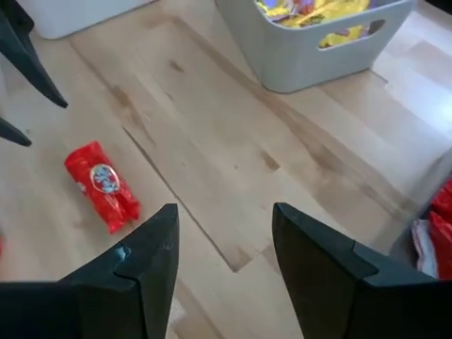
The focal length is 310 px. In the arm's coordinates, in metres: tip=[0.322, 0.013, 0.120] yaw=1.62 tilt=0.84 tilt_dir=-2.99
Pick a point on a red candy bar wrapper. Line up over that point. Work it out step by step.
Red candy bar wrapper: at (88, 164)
Going straight down, the gripper lands at: (239, 275)
Offset right in the image ≈ -0.124 m
Offset up in the image ≈ 0.088 m
Image right, in the arm's axes = (cos(yaw), sin(yaw)) = (cos(1.62), sin(1.62)) = (-0.049, 0.999)
Image up, in the arm's axes = (-sin(yaw), cos(yaw)) = (-0.999, -0.049)
Move = offset right × image right + offset up × image up = -0.124 × (-0.049, 0.999) + 0.088 × (-0.999, -0.049) = (-0.082, -0.128) m
Target = tip + move = (0.322, 0.013) + (-0.082, -0.128) = (0.240, -0.115) m
Distance to move = √((-0.082)² + (-0.128)²) = 0.152 m
Lined up before the move (within 0.02 m)? 0.152 ≥ 0.02, so no
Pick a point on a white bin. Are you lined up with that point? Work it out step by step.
White bin: at (291, 64)
Going straight down, the gripper lands at: (239, 275)
Offset right in the image ≈ 0.052 m
Offset up in the image ≈ 0.163 m
Image right, in the arm's axes = (cos(yaw), sin(yaw)) = (cos(1.62), sin(1.62)) = (-0.049, 0.999)
Image up, in the arm's axes = (-sin(yaw), cos(yaw)) = (-0.999, -0.049)
Move = offset right × image right + offset up × image up = 0.052 × (-0.049, 0.999) + 0.163 × (-0.999, -0.049) = (-0.165, 0.044) m
Target = tip + move = (0.322, 0.013) + (-0.165, 0.044) = (0.157, 0.057) m
Distance to move = √((-0.165)² + 0.044²) = 0.171 m
Lined up (within 0.02 m)? 0.171 ≥ 0.02, so no
